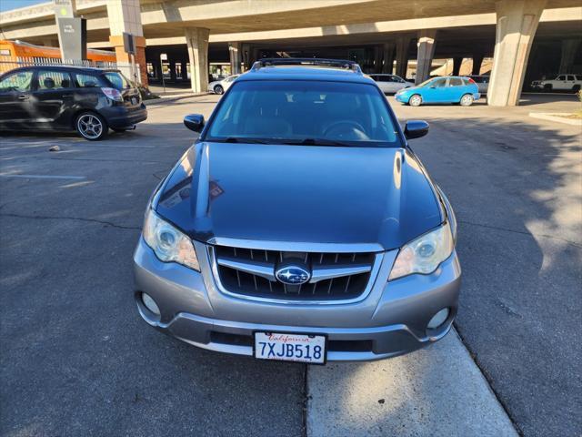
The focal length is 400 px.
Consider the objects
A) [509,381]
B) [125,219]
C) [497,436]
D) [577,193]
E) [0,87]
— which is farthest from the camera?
[0,87]

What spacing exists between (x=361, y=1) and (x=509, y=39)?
27.5ft

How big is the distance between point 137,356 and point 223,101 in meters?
2.28

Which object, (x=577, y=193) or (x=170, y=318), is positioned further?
(x=577, y=193)

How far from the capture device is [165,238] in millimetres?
2215

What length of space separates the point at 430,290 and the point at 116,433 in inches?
68.5

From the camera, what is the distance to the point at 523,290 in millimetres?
3375

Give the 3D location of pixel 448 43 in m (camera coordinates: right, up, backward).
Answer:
(16.45, 18.25, -42.12)

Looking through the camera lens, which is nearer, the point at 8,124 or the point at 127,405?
the point at 127,405

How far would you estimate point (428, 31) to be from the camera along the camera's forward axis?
32625 mm

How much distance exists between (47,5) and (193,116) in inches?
1875

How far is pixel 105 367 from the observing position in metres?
2.47

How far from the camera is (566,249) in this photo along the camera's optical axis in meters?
4.20

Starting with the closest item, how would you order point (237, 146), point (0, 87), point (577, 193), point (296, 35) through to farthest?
point (237, 146) < point (577, 193) < point (0, 87) < point (296, 35)

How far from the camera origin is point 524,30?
21.0 m

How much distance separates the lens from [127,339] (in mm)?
2721

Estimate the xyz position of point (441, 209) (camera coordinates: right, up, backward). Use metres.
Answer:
(0.89, 0.05, -2.39)

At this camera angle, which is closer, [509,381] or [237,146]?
[509,381]

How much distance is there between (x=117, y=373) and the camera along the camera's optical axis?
7.93ft

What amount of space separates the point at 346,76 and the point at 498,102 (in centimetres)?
2226

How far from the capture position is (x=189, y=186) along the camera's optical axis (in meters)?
2.51

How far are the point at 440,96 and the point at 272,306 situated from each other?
23.4 meters

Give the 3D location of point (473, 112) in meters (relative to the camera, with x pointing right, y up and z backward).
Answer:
(8.62, 5.01, -19.11)
